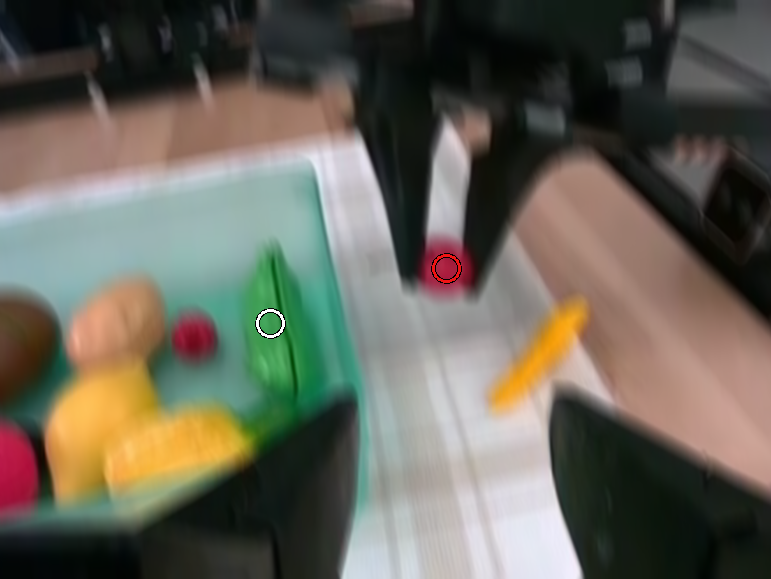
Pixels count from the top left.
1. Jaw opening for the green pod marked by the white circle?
1.1 inches.
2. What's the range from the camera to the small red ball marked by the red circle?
9.8 inches.
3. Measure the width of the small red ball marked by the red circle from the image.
0.9 inches.
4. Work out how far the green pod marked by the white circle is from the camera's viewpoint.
10.3 inches.
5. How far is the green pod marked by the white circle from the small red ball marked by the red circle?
3.3 inches.
